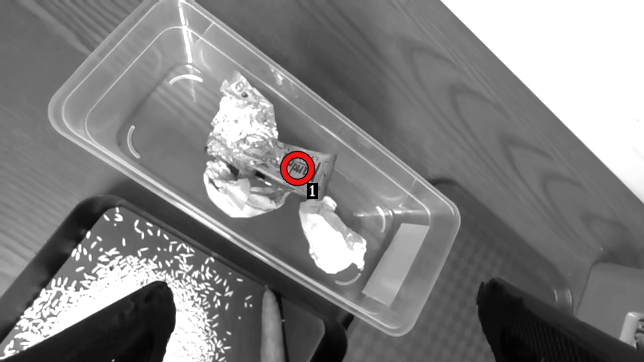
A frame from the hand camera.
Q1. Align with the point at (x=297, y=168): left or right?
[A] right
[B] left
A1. B

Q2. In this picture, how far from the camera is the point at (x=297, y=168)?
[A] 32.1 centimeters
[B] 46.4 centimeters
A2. A

